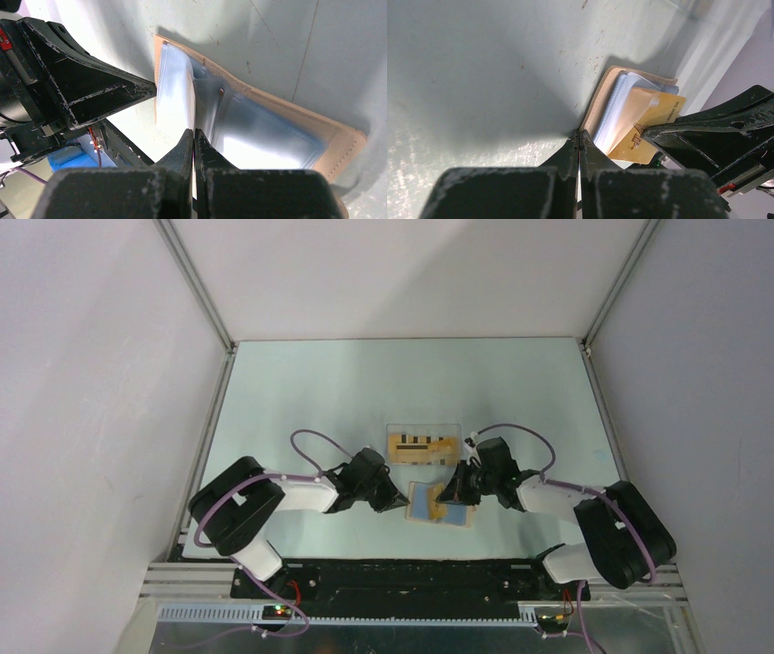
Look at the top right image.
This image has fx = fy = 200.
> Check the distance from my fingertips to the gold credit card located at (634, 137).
6.9 cm.
